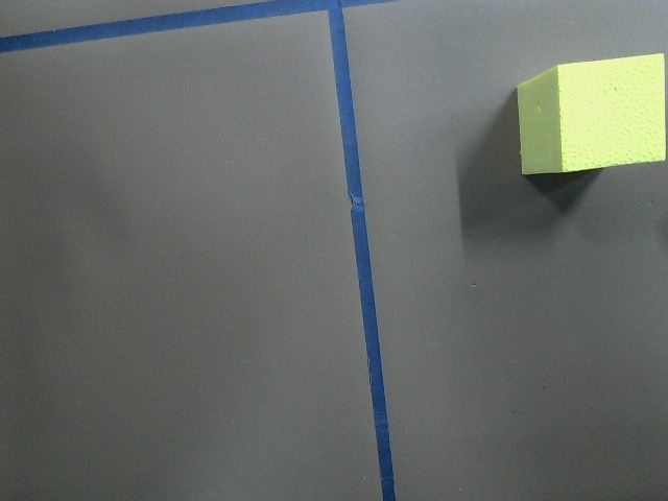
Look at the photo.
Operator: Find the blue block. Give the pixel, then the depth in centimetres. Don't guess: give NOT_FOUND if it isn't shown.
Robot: NOT_FOUND
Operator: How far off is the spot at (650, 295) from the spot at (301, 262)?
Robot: 25.3 centimetres
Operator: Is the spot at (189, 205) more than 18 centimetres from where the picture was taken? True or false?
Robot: true
